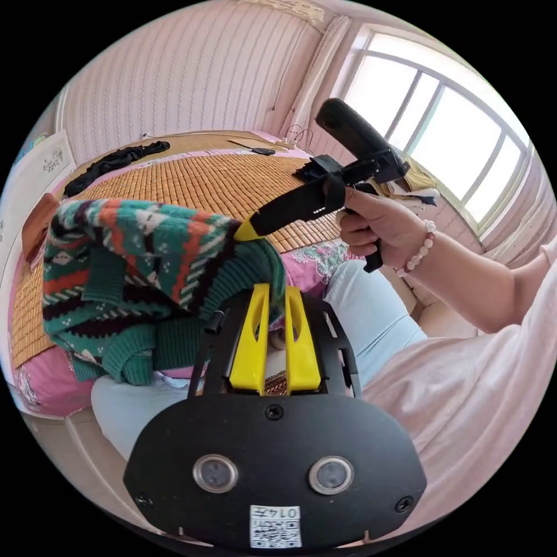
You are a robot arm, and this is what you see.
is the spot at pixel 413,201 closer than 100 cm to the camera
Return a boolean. True
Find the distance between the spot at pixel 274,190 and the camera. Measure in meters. About 0.595 m.
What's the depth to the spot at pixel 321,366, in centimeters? About 6.7 cm.
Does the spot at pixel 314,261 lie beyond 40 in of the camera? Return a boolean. False
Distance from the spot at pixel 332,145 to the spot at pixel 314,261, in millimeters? About 1823 mm.
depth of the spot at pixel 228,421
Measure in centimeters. About 4.2 cm.
